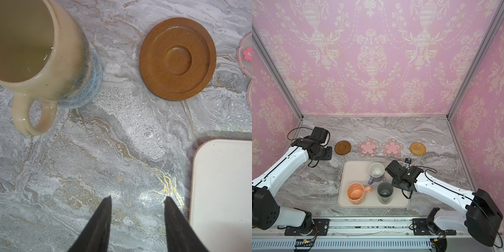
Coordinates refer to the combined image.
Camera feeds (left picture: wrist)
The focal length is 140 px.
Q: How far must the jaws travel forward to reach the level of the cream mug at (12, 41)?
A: The gripper's remaining advance to be level with the cream mug at (12, 41) is 119 millimetres.
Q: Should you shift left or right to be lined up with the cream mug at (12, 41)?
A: For alignment with the cream mug at (12, 41), the direction of travel is left.
